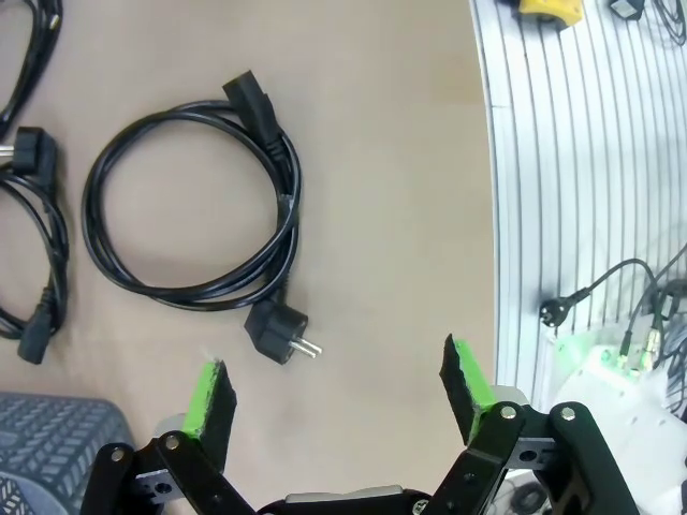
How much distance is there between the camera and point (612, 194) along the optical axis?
1.431 ft

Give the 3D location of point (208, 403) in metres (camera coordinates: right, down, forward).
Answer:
(-0.042, 0.043, 0.110)

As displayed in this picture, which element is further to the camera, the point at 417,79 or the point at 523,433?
the point at 417,79

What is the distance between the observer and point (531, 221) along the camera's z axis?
0.428 meters

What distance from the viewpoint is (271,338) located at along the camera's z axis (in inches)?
9.64

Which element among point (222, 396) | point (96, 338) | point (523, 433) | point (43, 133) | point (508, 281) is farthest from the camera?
point (508, 281)

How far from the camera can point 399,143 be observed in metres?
0.259

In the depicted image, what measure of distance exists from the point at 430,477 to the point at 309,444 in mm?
119

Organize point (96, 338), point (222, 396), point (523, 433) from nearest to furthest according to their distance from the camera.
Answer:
point (523, 433) < point (222, 396) < point (96, 338)

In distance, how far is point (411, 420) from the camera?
29.9 cm

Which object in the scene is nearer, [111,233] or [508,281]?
[111,233]

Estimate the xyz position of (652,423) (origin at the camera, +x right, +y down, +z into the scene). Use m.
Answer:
(0.354, 0.184, 0.320)

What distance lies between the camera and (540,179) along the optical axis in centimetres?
42.0

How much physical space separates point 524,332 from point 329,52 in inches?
15.49

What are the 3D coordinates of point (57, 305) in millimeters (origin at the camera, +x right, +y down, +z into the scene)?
(-216, 31, 236)

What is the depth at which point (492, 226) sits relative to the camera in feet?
0.905

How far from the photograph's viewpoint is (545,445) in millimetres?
89

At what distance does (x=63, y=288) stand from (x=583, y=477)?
0.317 metres

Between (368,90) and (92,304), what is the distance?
259mm

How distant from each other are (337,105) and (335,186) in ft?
0.183

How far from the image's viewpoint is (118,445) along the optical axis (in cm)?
8.7

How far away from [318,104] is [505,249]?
11.41 inches

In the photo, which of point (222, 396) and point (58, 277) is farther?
point (58, 277)
